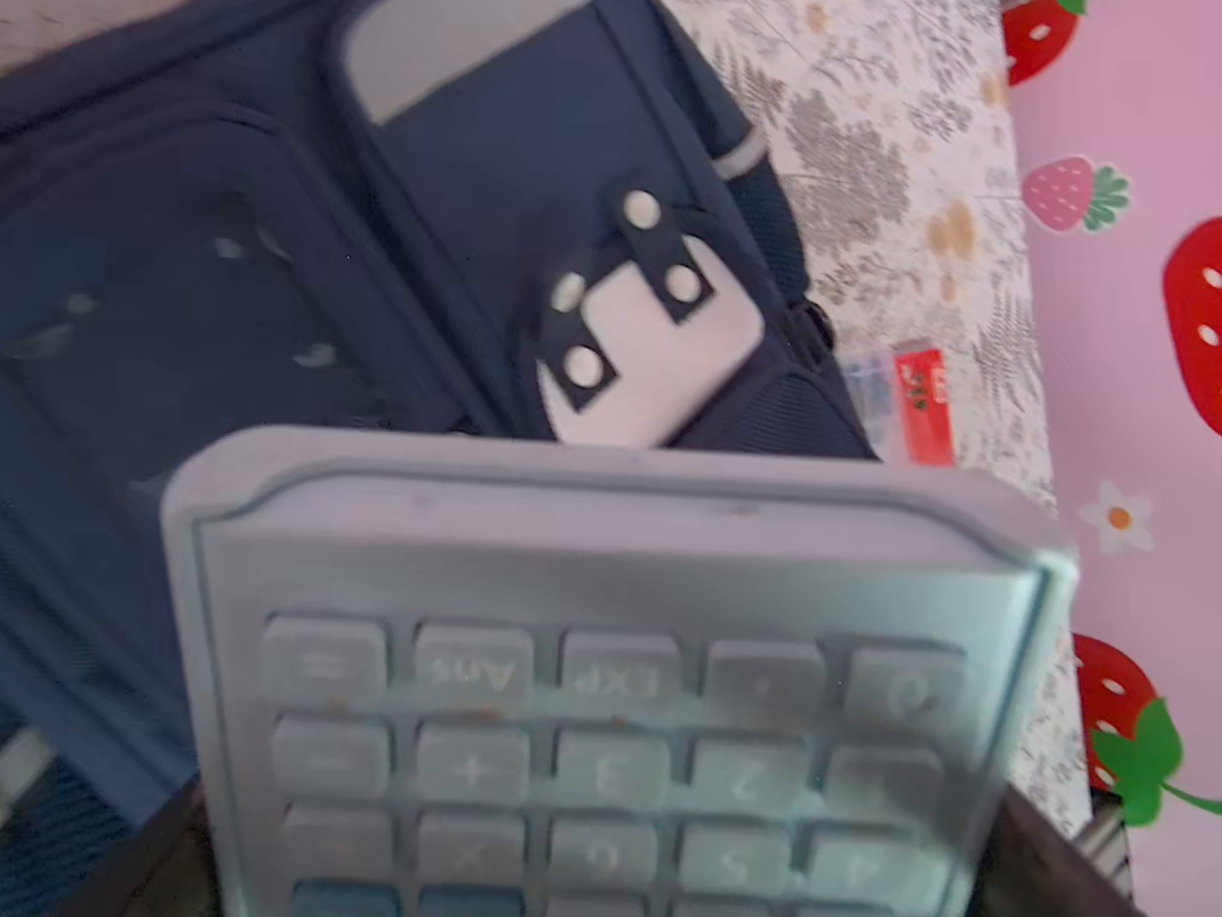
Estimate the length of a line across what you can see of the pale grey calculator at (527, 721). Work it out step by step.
Real size ≈ 7.6 cm
Endpoints: (196, 721), (1024, 721)
Size in the image = 1024 - 196 = 828 px
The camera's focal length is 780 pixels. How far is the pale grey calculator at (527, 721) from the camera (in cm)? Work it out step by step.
Distance = focal length * real size / size in the image = 780 * 7.6 / 828 = 7.2 cm
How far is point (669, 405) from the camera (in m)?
0.307
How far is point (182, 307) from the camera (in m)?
0.221
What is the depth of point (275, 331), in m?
0.235
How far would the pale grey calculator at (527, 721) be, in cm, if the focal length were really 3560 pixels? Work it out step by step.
Distance = focal length * real size / size in the image = 3560 * 7.6 / 828 = 32.7 cm
